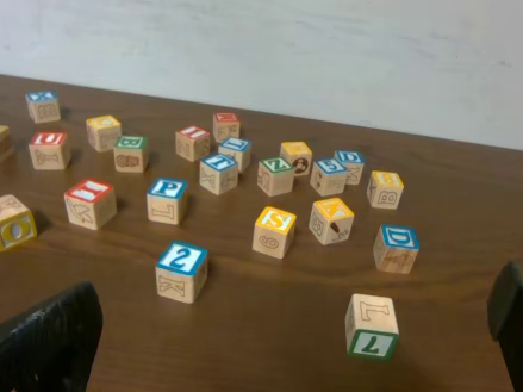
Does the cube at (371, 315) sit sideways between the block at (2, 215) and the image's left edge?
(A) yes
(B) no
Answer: B
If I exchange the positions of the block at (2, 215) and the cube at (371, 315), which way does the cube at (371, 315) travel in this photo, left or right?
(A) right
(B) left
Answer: B
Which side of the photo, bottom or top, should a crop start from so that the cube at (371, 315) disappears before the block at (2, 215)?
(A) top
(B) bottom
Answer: B
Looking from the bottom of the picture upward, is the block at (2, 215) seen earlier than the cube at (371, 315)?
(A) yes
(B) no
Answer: B
